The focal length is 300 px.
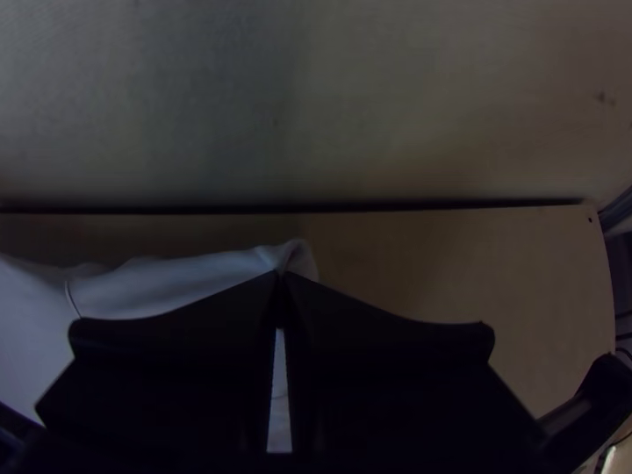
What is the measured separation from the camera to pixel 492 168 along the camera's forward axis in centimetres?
21.7

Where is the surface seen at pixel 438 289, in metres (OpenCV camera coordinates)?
(0.099, 0.044, 0.229)

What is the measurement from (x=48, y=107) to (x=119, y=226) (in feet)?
0.460

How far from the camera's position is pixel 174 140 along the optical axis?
7.32 inches

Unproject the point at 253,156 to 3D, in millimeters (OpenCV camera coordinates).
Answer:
(-44, -57, 207)

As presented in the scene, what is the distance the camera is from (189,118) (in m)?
0.167

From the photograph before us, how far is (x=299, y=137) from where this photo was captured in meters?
0.188

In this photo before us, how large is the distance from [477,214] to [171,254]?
27.6 cm

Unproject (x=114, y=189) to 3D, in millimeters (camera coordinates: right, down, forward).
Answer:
(-196, -42, 245)

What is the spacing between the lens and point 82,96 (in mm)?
134

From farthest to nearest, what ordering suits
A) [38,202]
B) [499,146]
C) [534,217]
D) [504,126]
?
[38,202], [534,217], [499,146], [504,126]

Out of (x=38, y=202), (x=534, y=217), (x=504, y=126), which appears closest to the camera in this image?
(x=504, y=126)

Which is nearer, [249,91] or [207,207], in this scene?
[249,91]

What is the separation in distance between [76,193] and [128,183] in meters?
0.089

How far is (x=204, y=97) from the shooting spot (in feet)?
0.498

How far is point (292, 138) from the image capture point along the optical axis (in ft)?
0.621

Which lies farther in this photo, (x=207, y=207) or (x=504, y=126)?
(x=207, y=207)

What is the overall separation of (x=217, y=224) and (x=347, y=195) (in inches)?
4.52

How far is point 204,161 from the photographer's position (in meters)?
0.210

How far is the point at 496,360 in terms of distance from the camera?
0.676 ft

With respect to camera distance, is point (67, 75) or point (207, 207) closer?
point (67, 75)

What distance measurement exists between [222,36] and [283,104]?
0.056m

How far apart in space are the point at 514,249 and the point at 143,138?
32.3cm
